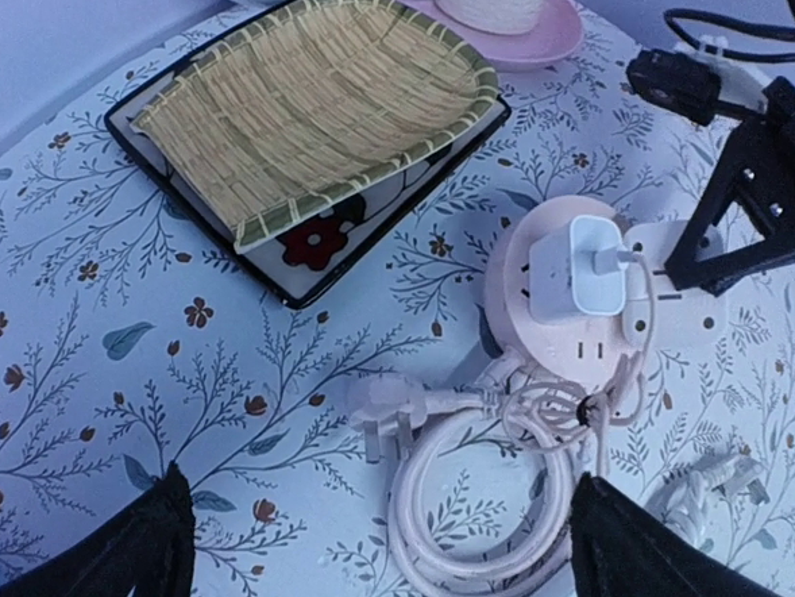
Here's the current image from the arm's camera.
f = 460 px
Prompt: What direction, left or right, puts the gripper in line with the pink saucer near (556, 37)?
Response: It's right for the pink saucer.

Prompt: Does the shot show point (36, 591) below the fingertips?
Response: Yes.

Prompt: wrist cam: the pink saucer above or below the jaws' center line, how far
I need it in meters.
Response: That's 0.128 m up, gripper frame.

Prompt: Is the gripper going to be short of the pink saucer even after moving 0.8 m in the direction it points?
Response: No.

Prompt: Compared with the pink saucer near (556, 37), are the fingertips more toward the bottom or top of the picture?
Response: The fingertips are closer to the bottom edge than the pink saucer near (556, 37).

